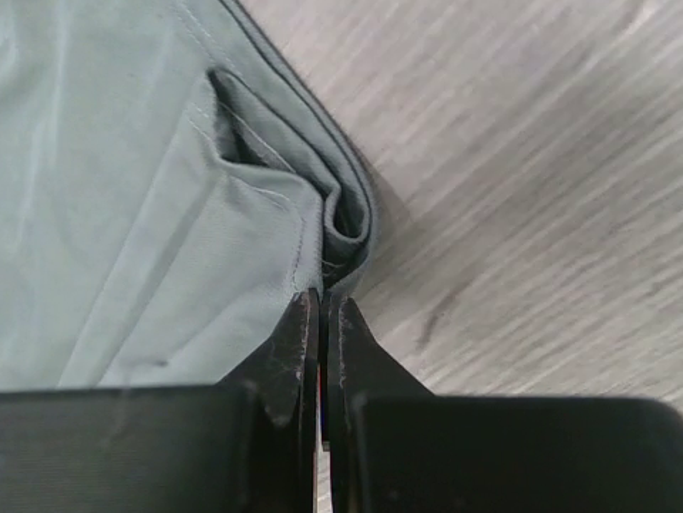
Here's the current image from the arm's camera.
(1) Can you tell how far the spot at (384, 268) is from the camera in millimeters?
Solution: 194 millimetres
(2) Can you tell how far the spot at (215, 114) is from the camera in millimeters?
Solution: 212 millimetres
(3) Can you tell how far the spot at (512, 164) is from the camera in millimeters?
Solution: 164 millimetres
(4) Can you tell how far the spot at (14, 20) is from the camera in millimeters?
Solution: 269 millimetres
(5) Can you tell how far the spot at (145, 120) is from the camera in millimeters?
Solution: 239 millimetres
